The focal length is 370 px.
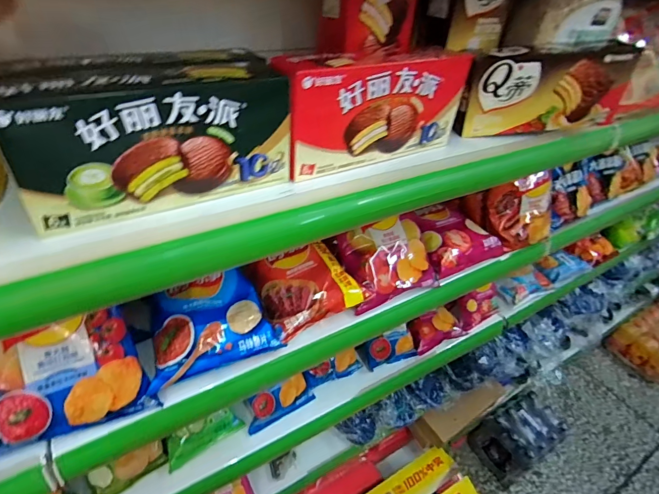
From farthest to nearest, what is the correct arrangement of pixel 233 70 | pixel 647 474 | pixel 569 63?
1. pixel 647 474
2. pixel 569 63
3. pixel 233 70

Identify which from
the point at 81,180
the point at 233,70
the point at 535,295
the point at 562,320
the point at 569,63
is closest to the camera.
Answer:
the point at 81,180

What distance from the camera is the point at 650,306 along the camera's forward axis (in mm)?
2208

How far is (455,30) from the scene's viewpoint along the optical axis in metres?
0.506

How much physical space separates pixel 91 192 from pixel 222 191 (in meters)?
0.112

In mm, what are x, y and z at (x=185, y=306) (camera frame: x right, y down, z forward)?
(-188, 76, 473)

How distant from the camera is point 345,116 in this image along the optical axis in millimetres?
387

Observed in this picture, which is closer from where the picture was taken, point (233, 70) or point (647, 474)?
point (233, 70)

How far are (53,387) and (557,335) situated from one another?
150.3 centimetres

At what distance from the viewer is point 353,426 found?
97.9 cm

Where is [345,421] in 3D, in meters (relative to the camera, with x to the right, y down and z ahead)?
(0.040, 0.451, 0.981)

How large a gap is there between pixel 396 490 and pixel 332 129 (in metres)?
1.079

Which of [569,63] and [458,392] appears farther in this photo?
[458,392]

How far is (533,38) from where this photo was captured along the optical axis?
55.9 cm

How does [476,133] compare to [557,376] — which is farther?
[557,376]

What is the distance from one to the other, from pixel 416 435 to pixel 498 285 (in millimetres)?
555

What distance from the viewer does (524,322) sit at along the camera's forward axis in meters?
1.231

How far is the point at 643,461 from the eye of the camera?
1706mm

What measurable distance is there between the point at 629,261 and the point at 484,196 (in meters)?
1.343

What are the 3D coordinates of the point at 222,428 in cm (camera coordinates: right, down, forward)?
(-19.1, 32.2, 66.0)

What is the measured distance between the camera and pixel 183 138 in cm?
31.0

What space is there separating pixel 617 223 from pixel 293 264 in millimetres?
1248

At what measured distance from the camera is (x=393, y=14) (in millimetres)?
452
